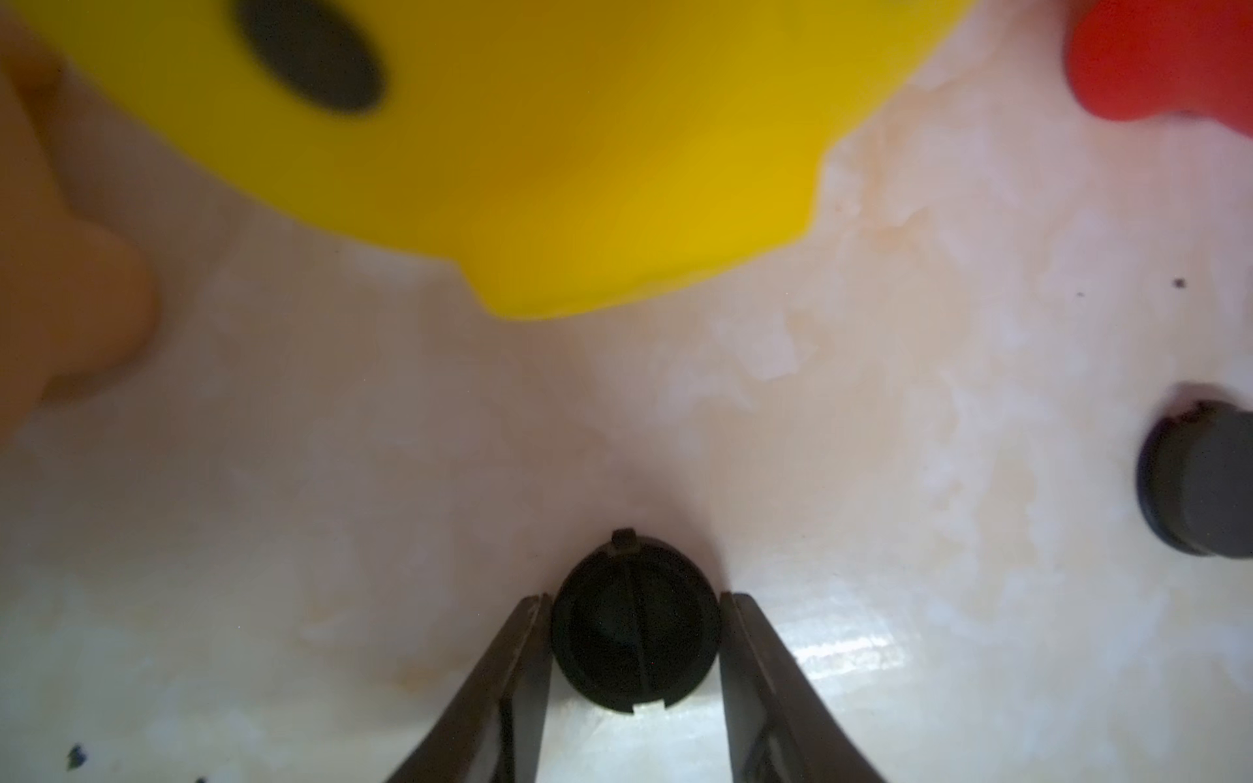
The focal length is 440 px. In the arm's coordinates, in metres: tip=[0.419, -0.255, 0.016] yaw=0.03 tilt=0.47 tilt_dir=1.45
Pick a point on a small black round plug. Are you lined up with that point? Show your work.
Small black round plug: at (634, 637)
Spot straight below the gripper: (630, 622)
Error right in the picture ≈ 0.001 m
Error up in the picture ≈ -0.002 m
Picture right, in the arm's axes = (cos(yaw), sin(yaw)) = (cos(0.03), sin(0.03)) = (1.000, 0.030)
Picture up, in the arm's axes = (-sin(yaw), cos(yaw)) = (-0.030, 1.000)
Move = error right × picture right + error up × picture up = 0.001 × (1.000, 0.030) + (-0.002) × (-0.030, 1.000) = (0.001, -0.002) m
Goal = tip + move = (0.419, -0.255) + (0.001, -0.002) = (0.420, -0.257) m
Distance to move = √(0.001² + (-0.002)²) = 0.002 m
Lined up (within 0.02 m)? 0.002 < 0.02, so yes
